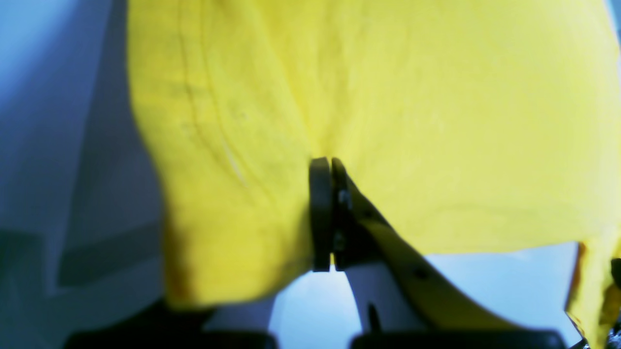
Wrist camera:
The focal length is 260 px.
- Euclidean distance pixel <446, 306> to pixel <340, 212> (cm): 5
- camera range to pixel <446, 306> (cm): 5
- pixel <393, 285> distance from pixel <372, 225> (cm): 2
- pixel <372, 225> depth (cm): 8
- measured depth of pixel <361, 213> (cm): 9
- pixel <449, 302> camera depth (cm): 5
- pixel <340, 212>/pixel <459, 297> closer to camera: pixel <459, 297>
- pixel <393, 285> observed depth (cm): 6
